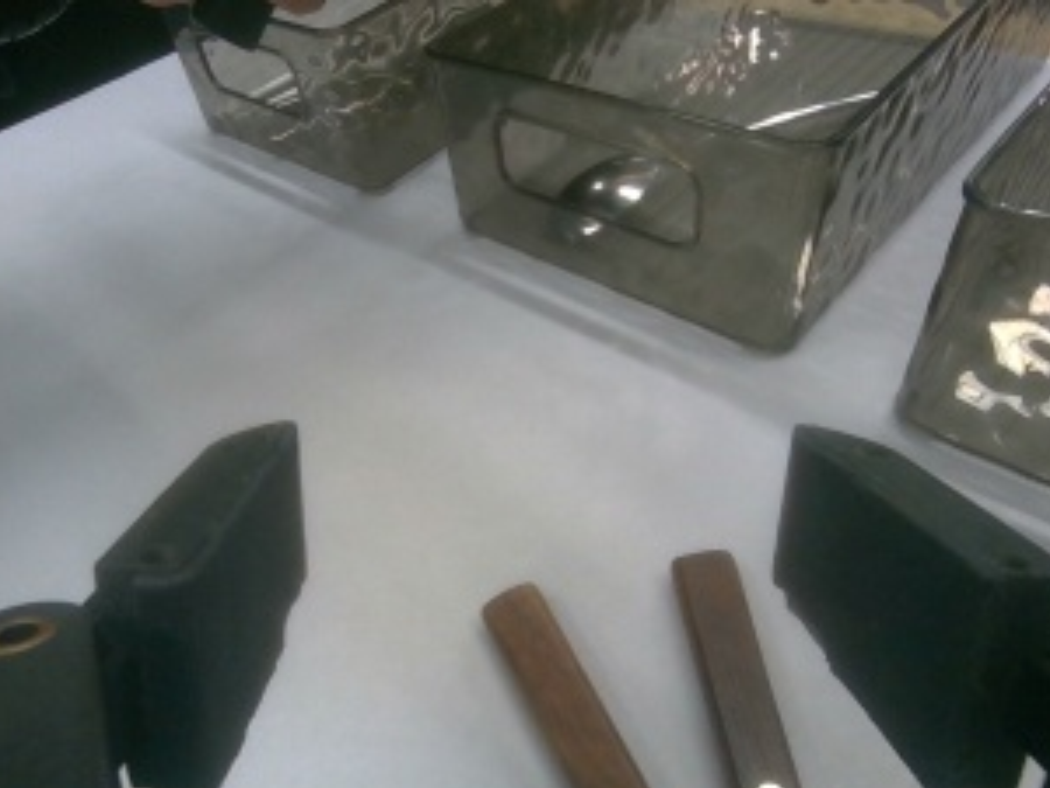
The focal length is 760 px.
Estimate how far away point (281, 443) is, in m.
0.09
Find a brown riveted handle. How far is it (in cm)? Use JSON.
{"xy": [705, 576], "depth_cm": 19.2}
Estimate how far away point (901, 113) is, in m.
0.23
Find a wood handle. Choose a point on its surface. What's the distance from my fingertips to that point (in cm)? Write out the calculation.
Where the fingertips would meet: pixel (531, 465), depth: about 11.2 cm
Wood handle: pixel (582, 737), depth: about 16.9 cm
Forward = object depth - fingertip depth = 16.9 - 11.2 = 5.7 cm
Right of the fingertips: about 1.6 cm
Down from the fingertips: about 6.4 cm
Total distance = sqrt(forward^2 + right^2 + down^2) = sqrt(5.7^2 + 1.6^2 + 6.4^2) = 8.7 cm
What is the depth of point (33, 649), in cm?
6.2
